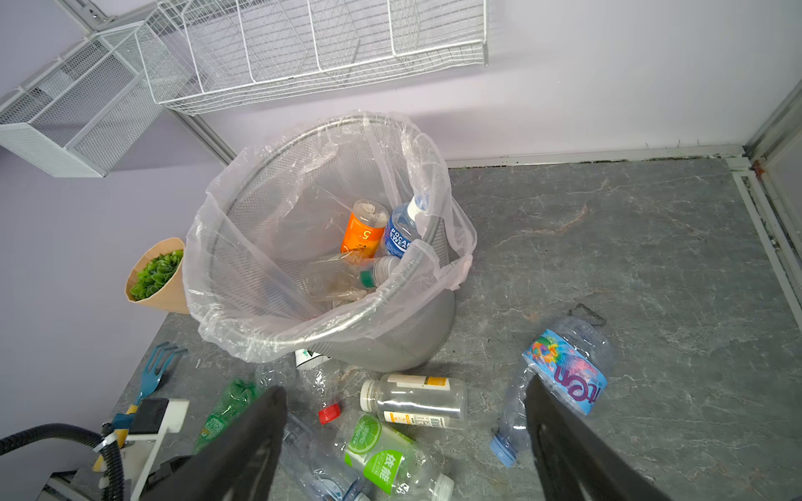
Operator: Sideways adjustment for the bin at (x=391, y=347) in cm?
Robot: Estimate: 1.4 cm to the left.
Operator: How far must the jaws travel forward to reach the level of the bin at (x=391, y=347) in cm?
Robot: Roughly 17.9 cm ahead of the tips.
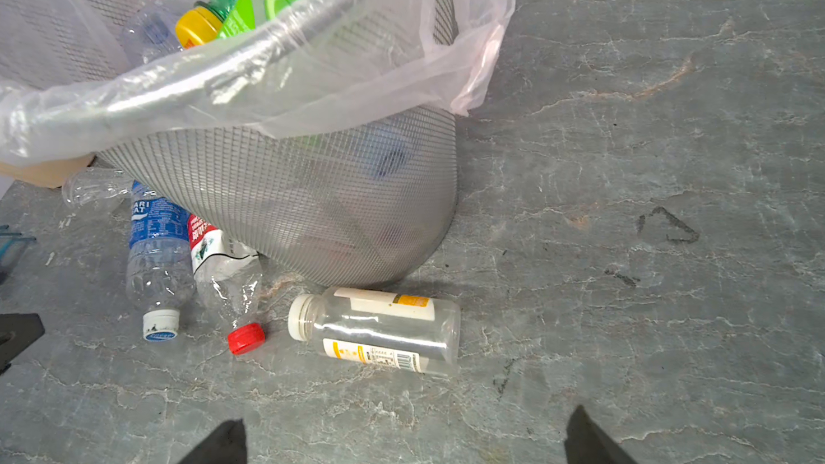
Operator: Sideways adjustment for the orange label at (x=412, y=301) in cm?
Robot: Estimate: 0.9 cm to the right.
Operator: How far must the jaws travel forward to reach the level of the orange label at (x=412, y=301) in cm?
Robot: Roughly 19.6 cm ahead of the tips.
